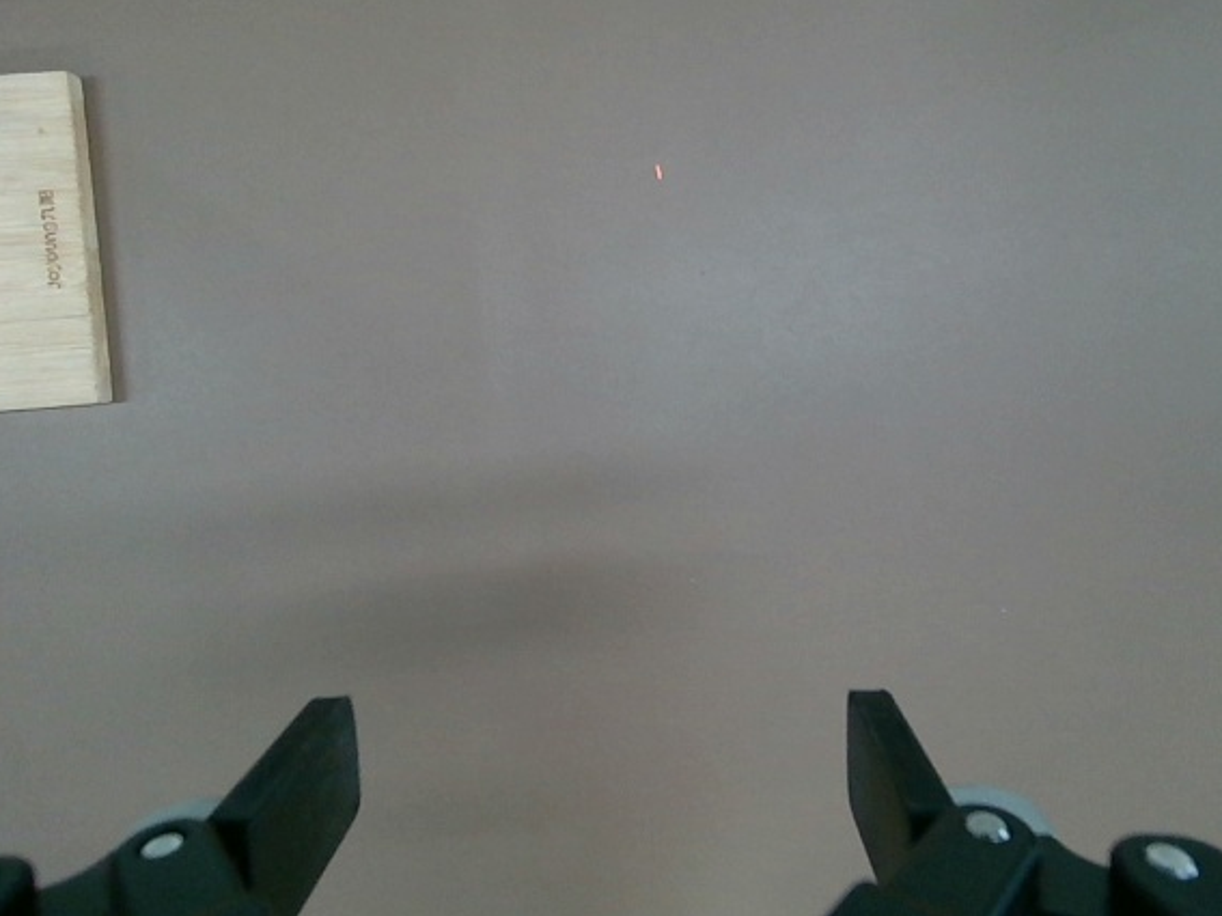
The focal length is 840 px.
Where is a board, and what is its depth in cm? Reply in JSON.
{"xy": [33, 270], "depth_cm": 59.2}
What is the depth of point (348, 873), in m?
0.63
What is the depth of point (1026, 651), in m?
0.62
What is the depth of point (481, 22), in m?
0.60
